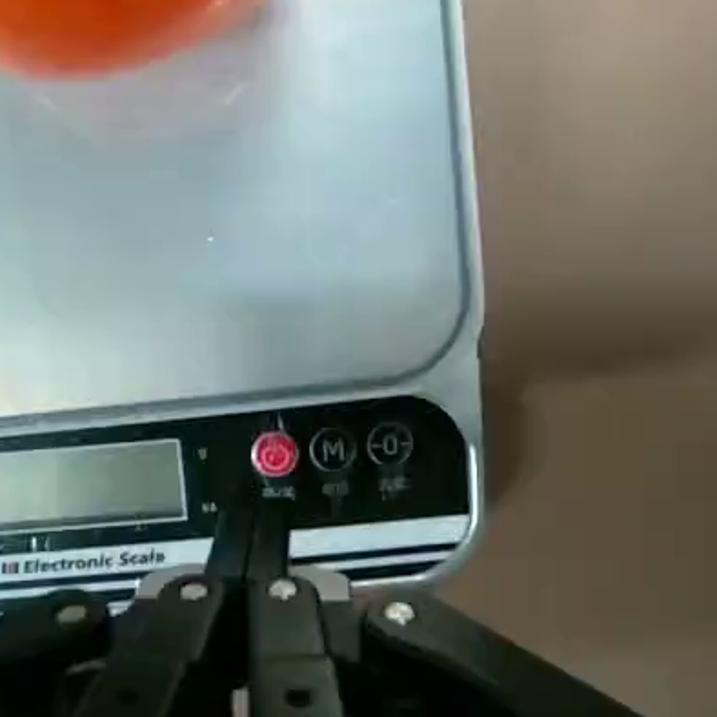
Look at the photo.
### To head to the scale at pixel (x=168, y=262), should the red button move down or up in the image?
up

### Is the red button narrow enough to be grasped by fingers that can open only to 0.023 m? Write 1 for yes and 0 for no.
1

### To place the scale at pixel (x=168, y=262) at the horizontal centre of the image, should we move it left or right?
right

